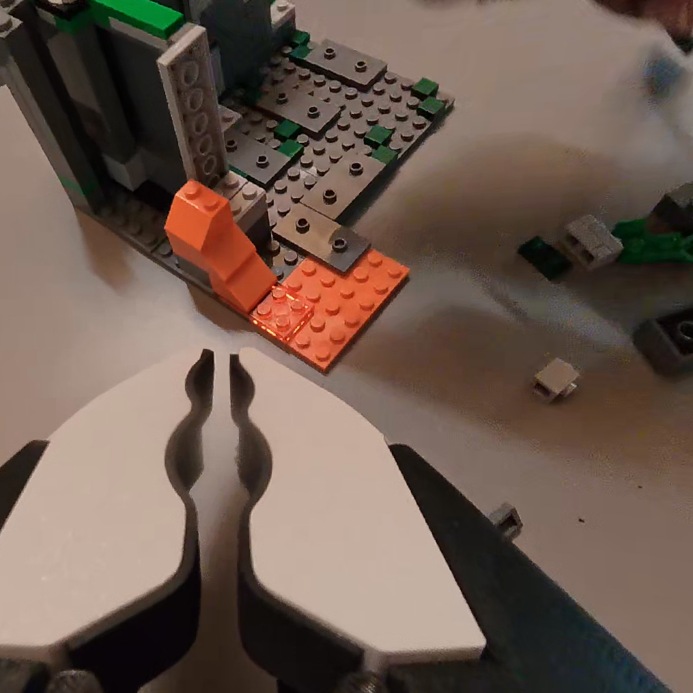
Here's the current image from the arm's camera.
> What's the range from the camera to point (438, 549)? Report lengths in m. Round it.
Around 0.08 metres
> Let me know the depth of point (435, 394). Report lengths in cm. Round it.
Around 18 centimetres
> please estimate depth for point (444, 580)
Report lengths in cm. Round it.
Around 7 centimetres
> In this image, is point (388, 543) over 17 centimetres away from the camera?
No
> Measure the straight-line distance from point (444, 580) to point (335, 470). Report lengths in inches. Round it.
Around 1 inch
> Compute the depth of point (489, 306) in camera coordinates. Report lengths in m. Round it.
Around 0.20 metres
